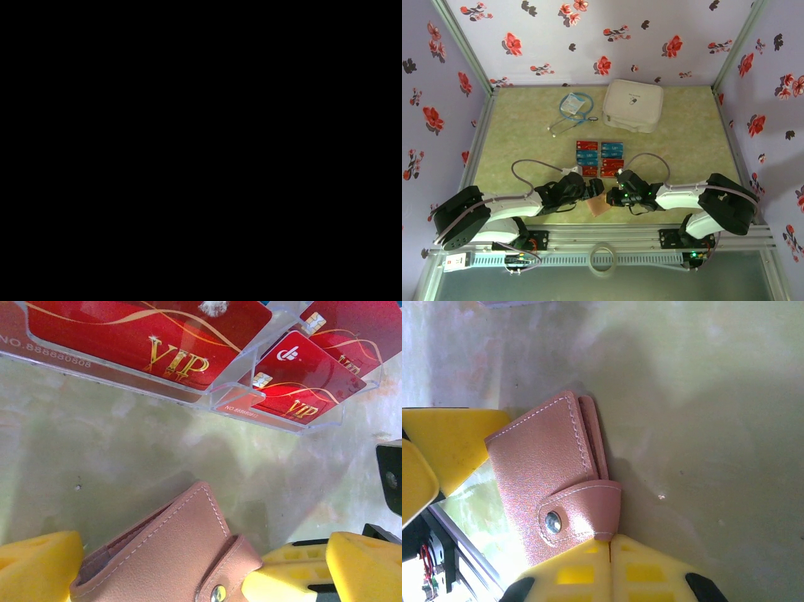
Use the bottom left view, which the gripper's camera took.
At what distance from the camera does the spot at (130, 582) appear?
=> Roughly 0.09 meters.
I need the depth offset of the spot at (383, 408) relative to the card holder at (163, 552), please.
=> Something like 0.23 meters.
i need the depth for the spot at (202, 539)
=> I'd say 0.12 meters.
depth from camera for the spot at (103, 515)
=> Roughly 0.10 meters from the viewpoint.
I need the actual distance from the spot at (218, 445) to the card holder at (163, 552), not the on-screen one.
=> Approximately 0.07 meters.
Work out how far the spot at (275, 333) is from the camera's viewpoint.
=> Close to 0.10 meters.
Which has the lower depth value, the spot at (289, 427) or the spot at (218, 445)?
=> It looks like the spot at (218, 445) is nearer.
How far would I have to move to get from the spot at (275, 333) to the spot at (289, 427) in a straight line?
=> Straight line: 0.09 meters.
